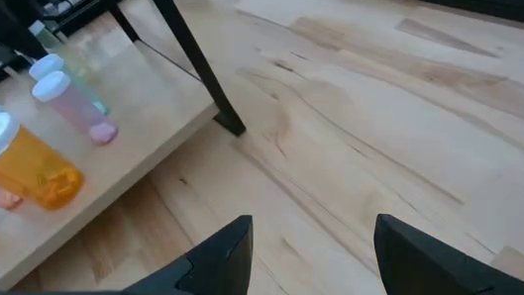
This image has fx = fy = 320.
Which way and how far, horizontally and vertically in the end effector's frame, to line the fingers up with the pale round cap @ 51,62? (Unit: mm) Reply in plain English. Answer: The in-plane displacement from the gripper axis to the pale round cap @ 51,62 amounts to 198mm to the left and 49mm up.
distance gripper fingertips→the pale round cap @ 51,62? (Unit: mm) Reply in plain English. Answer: The pale round cap @ 51,62 is located 270mm from the end effector's fingertips.
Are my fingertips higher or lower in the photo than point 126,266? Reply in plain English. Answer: In the photo, the fingertips appear higher than point 126,266.
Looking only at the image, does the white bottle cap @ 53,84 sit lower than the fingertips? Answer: No.
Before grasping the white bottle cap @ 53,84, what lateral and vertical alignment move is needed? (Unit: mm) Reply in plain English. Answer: The in-plane displacement between the gripper axis and the white bottle cap @ 53,84 amounts to 179mm to the left and 34mm up.
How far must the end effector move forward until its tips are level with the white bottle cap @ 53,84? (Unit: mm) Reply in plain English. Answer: Along the gripper's pointing direction, the white bottle cap @ 53,84 lies ahead of the fingertips by 148mm.
